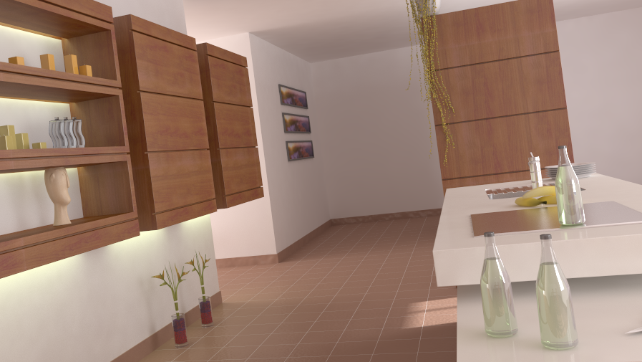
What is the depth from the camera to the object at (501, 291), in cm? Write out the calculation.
Opposite edges: (488, 232), (502, 337)
True size across the view ≈ 24.0 cm
Size in the image = √((502 - 488)² + (337 - 232)²) = 106 px
Focal length ≈ 630 px
Depth = focal length × true size / size in the image = 630 × 24.0 / 106 = 142.6 cm
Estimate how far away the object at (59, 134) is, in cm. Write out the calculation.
Opposite edges: (55, 116), (60, 148)
True size across the view ≈ 15.0 cm
Size in the image = √((60 - 55)² + (148 - 116)²) = 32 px
Depth = focal length × true size / size in the image = 630 × 15.0 / 32 = 295.3 cm
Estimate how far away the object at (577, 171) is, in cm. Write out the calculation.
Opposite edges: (546, 173), (595, 170)
True size across the view ≈ 26.3 cm
Size in the image = √((595 - 546)² + (173 - 170)²) = 49 px
Depth = focal length × true size / size in the image = 630 × 26.3 / 49 = 338.1 cm
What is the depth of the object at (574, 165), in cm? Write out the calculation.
Opposite edges: (544, 168), (595, 166)
True size across the view ≈ 27.6 cm
Size in the image = √((595 - 544)² + (168 - 166)²) = 51 px
Depth = focal length × true size / size in the image = 630 × 27.6 / 51 = 340.9 cm
